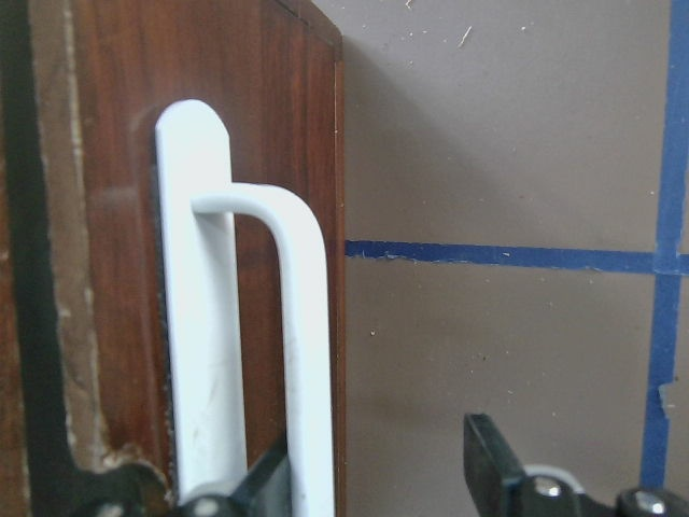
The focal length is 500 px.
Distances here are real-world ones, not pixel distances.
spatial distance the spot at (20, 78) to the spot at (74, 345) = 5.8 centimeters
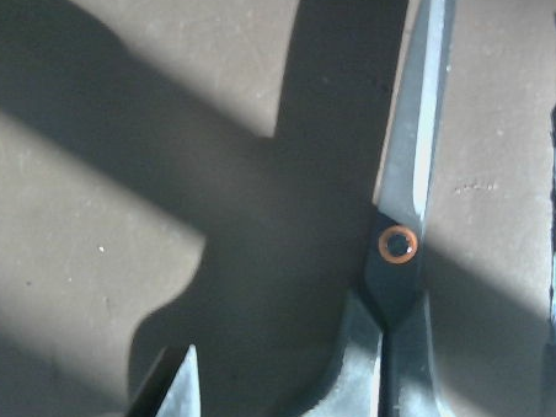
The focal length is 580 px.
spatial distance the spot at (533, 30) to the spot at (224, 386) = 13.2 centimeters
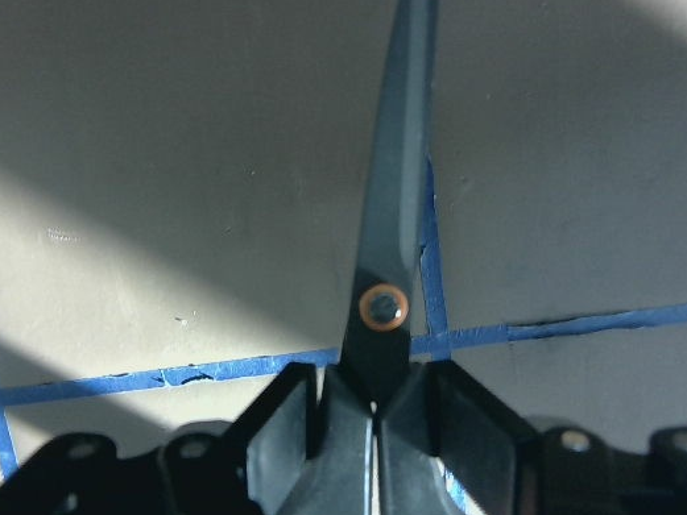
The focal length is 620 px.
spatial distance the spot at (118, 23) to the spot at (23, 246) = 11.9 centimeters
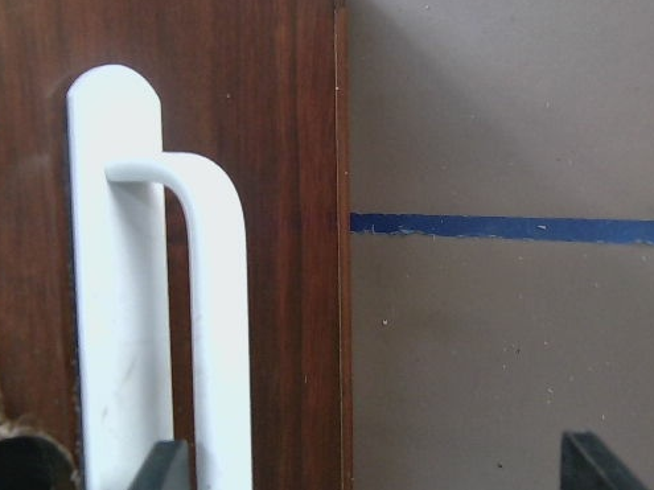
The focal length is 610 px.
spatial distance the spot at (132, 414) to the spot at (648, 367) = 19.8 centimeters
